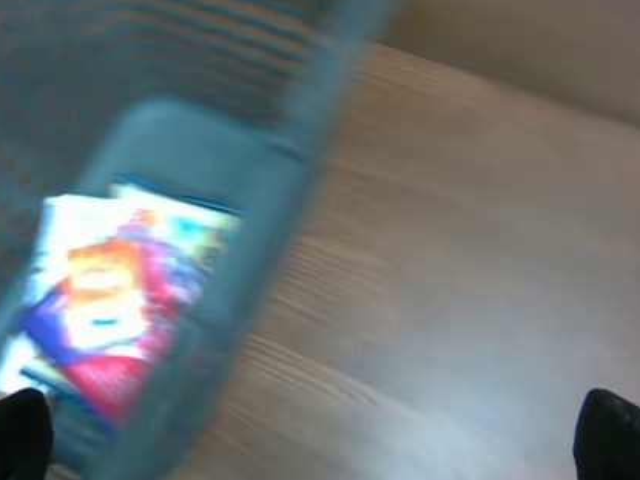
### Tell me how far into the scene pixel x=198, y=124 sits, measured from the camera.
53.6 cm

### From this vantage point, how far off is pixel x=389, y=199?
53.5 cm

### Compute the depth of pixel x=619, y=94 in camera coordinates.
53.5 cm

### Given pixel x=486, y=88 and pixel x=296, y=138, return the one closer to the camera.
pixel x=296, y=138

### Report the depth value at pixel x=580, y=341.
48.0 cm

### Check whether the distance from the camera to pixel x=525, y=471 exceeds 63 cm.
no

